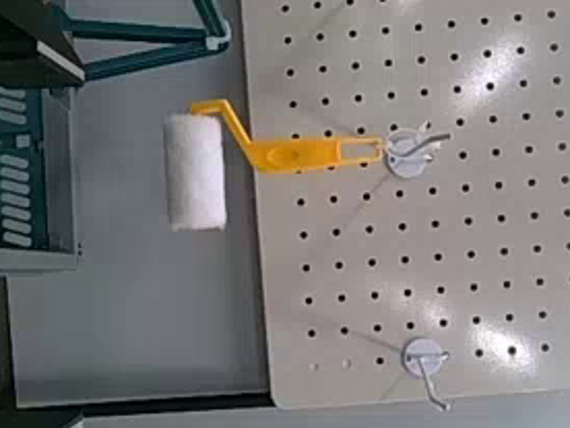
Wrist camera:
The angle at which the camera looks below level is 83°.
